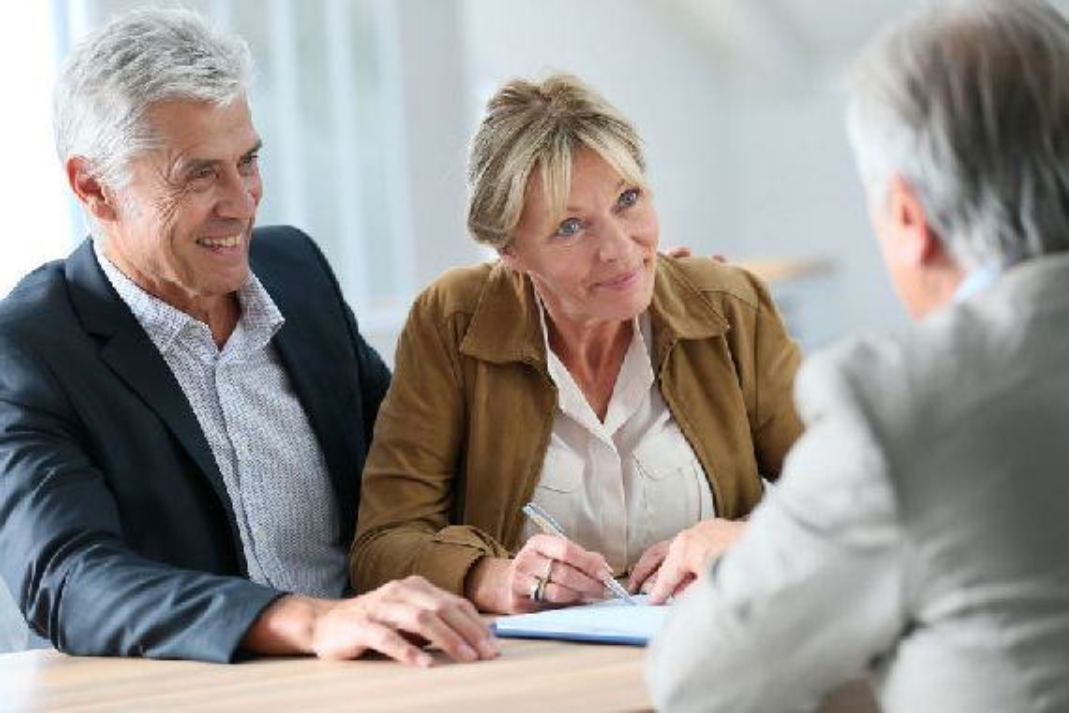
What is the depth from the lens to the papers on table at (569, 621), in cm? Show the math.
Edge pixels: (496, 618), (662, 625)
Actual size across the line of sight ~ 13.0 cm
Size in the image = sqrt((662 - 496)**2 + (625 - 618)**2) = 166 px
Focal length ~ 4110 px
Depth = focal length * actual size / size in the image = 4110 * 13.0 / 166 = 321.9 cm
